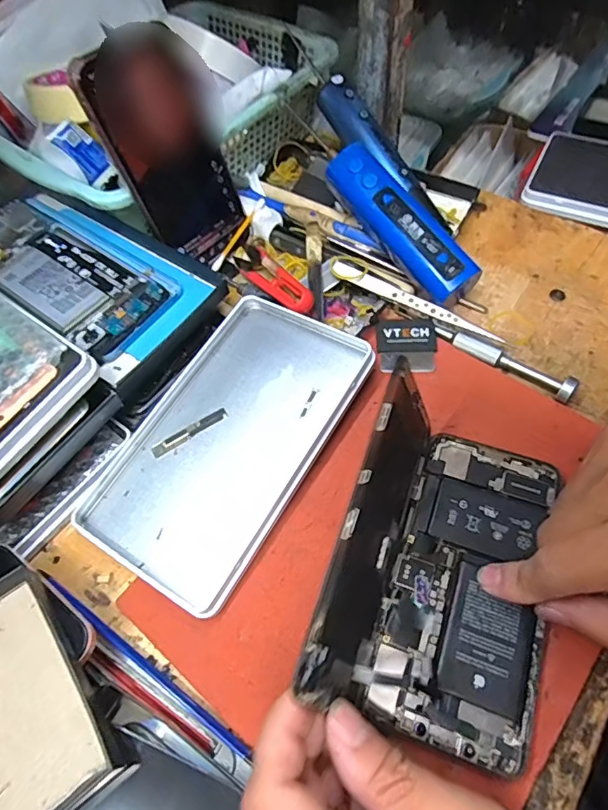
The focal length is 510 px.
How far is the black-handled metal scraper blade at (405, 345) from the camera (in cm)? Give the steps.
Edge pixels: (376, 346), (437, 346)
True span parallel to the image plane ≈ 4.2 cm
Span in pixels = 437 - 376 = 61 px
Depth = focal length · true span / span in pixels = 510 · 4.2 / 61 = 35.1 cm
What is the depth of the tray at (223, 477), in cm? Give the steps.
Edge pixels: (308, 320), (136, 576)
True span parallel to the image plane ≈ 18.6 cm
Span in pixels = √((308 - 136)² + (576 - 320)²) = 308 px
Depth = focal length · true span / span in pixels = 510 · 18.6 / 308 = 30.8 cm
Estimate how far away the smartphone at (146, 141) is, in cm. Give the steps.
Edge pixels: (100, 25), (227, 246)
True span parallel to the image plane ≈ 17.2 cm
Span in pixels = √((227 - 100)² + (246 - 25)²) = 255 px
Depth = focal length · true span / span in pixels = 510 · 17.2 / 255 = 34.4 cm
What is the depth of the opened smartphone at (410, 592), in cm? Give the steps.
Edge pixels: (408, 364), (299, 701)
True span parallel to the image plane ≈ 16.2 cm
Span in pixels = √((408 - 299)² + (701 - 364)²) = 354 px
Depth = focal length · true span / span in pixels = 510 · 16.2 / 354 = 23.3 cm
